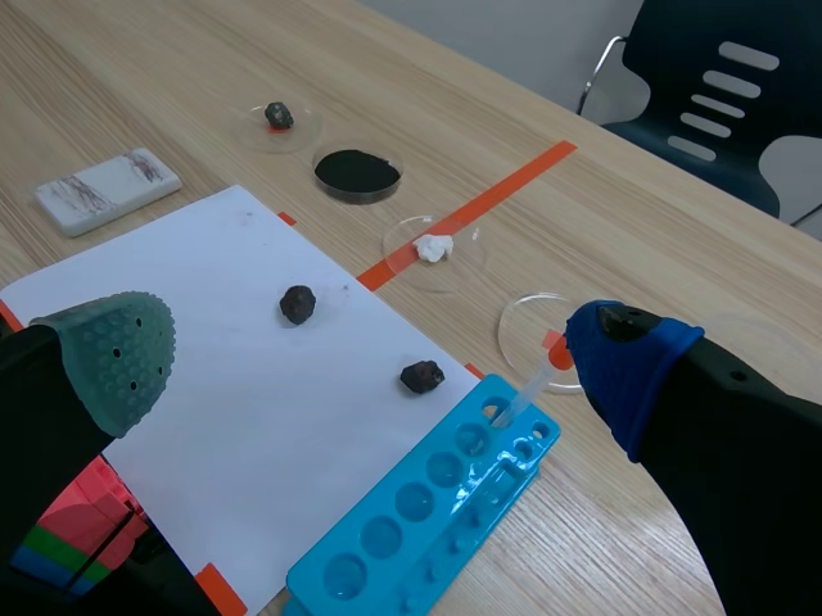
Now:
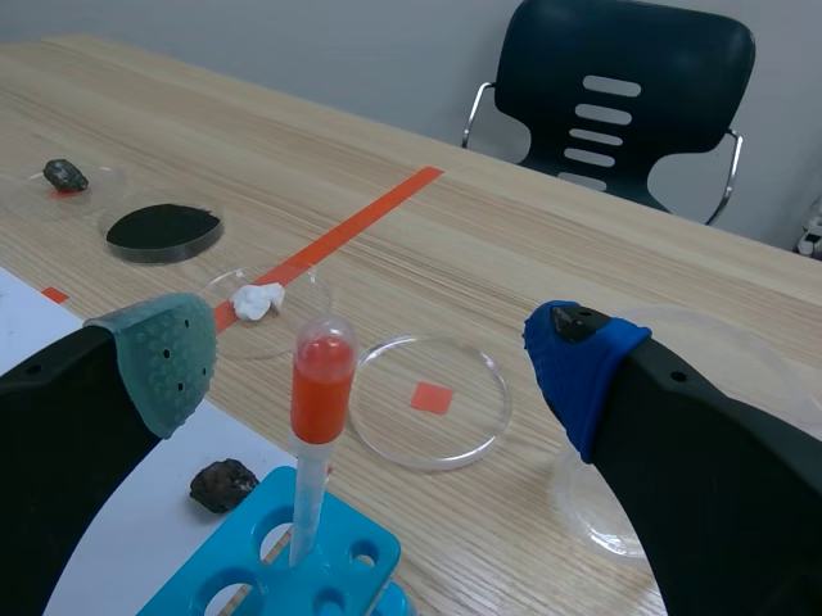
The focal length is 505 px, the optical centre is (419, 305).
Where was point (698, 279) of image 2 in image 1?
[781, 282]
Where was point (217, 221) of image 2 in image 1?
[396, 171]
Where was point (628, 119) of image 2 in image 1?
[757, 93]
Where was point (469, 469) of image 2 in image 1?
[579, 395]
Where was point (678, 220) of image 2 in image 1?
[775, 221]
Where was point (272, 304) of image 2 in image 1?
[445, 252]
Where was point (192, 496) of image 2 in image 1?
[401, 379]
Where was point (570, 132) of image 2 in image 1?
[692, 98]
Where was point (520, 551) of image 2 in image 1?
[608, 453]
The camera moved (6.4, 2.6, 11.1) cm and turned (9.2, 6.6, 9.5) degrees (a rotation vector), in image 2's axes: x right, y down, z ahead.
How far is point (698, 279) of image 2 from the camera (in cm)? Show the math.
In image 1: (781, 282)
Lens distortion: small
Without the rotation = (781, 282) rotated by (-9.2, -6.6, -9.5) degrees = (697, 311)
Shift in y = 311 - 279 = 32 px
Pixels from centre = 311 - 305 = 6 px
Depth = (focal length * move down - pixels from centre * move ahead) / shift = (505 * 2.6 - 6 * 11.1) / 32 = (1313 - 66.6) / 32 = 1246.4 / 32 = 39.0 cm
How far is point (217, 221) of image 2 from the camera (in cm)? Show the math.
In image 1: (396, 171)
Lens distortion: small
Without the rotation = (396, 171) rotated by (-9.2, -6.6, -9.5) degrees = (324, 264)
Shift in x = 324 - 217 = 107 px
Pixels from centre = 324 - 419 = -95 px
Depth = (focal length * move right - pixels from centre * move ahead) / shift = (505 * 6.4 - (-95) * 11.1) / 107 = (3232 - (-1054.5)) / 107 = 4286.5 / 107 = 40.1 cm
